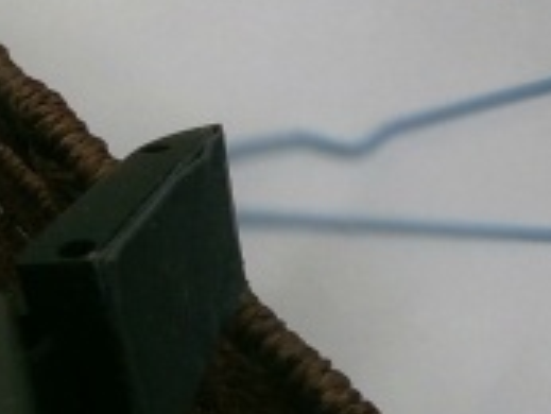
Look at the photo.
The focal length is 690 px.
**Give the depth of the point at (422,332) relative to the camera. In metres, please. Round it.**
Approximately 0.24 m.

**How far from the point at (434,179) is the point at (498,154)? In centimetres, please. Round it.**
My estimate is 3 cm.

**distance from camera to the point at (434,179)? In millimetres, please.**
280 mm from the camera.

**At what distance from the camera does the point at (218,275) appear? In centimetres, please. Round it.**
11 cm from the camera.

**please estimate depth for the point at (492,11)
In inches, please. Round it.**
Close to 13 in.

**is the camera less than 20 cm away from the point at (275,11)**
no

